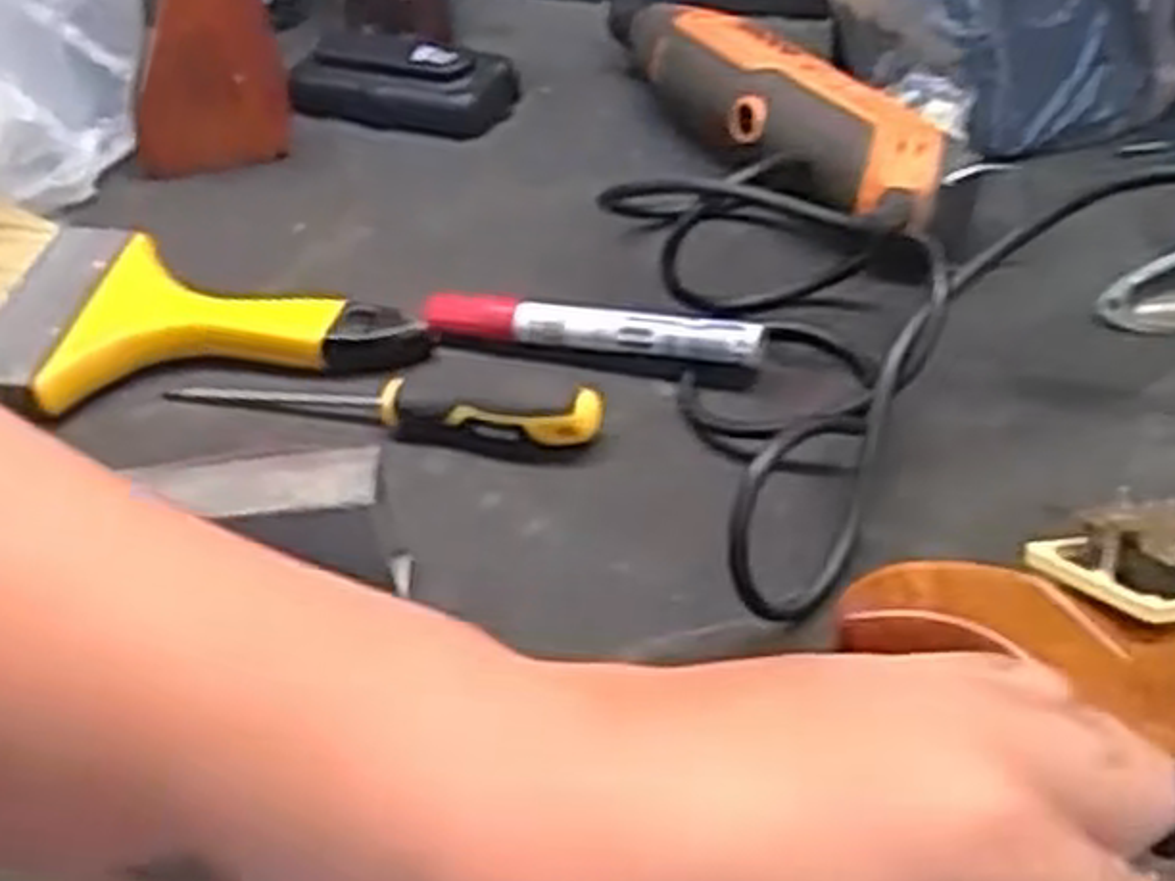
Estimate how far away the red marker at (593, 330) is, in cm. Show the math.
Edges: (420, 313), (764, 349)
Actual size parallel to the image plane ≈ 13.0 cm
Apparent size = √((764 - 420)² + (349 - 313)²) = 346 px
Focal length ≈ 1420 px
Depth = focal length · actual size / apparent size = 1420 · 13.0 / 346 = 53.4 cm
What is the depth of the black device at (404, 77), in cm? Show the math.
Edges: (291, 68), (519, 99)
Actual size parallel to the image plane ≈ 11.0 cm
Apparent size = √((519 - 291)² + (99 - 68)²) = 230 px
Depth = focal length · actual size / apparent size = 1420 · 11.0 / 230 = 67.9 cm
